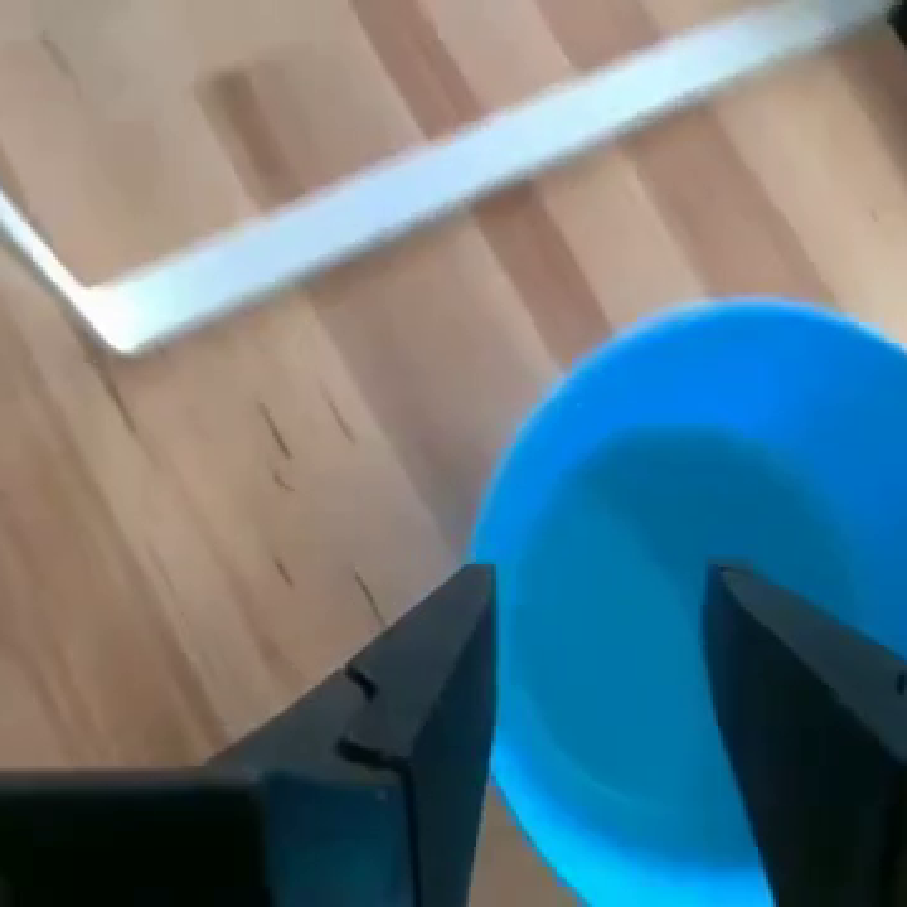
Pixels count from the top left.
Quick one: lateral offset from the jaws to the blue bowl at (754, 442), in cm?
right by 4.0 cm
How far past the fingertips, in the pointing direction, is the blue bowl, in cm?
8.0 cm
